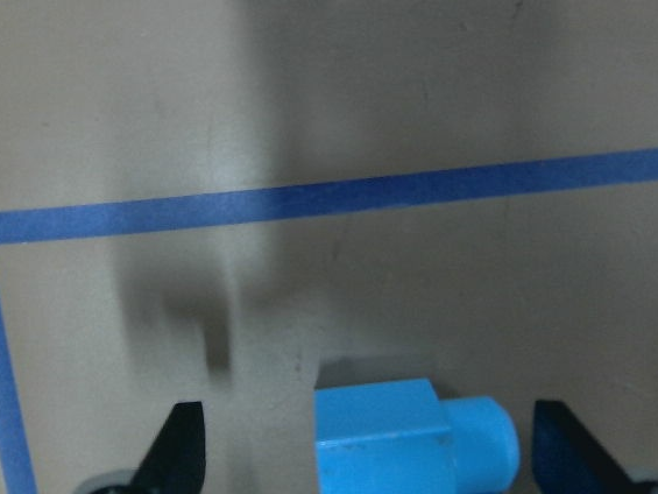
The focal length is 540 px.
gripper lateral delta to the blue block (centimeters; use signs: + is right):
0.4
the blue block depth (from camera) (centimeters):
14.6
